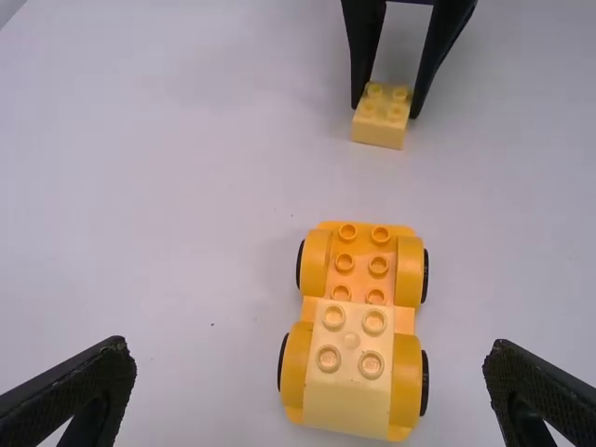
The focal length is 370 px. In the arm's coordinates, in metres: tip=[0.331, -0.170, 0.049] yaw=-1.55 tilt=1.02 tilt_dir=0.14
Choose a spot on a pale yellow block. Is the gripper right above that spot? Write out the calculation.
Pale yellow block: at (349, 404)
Going straight down, the gripper lands at: (332, 384)
Gap right in the picture ≈ 0.005 m
Gap up in the picture ≈ -0.006 m
Picture right, in the arm's axes = (cos(yaw), sin(yaw)) = (cos(-1.55), sin(-1.55)) = (0.021, -1.000)
Picture up, in the arm's axes = (-sin(yaw), cos(yaw)) = (1.000, 0.021)
Move = gap right · picture right + gap up · picture up = 0.005 · (0.021, -1.000) + (-0.006) · (1.000, 0.021) = (-0.006, -0.005) m
Target = tip + move = (0.331, -0.170) + (-0.006, -0.005) = (0.325, -0.175) m
Distance to move = √((-0.006)² + (-0.005)²) = 0.008 m
Lined up (within 0.02 m)? 0.008 < 0.02, so yes
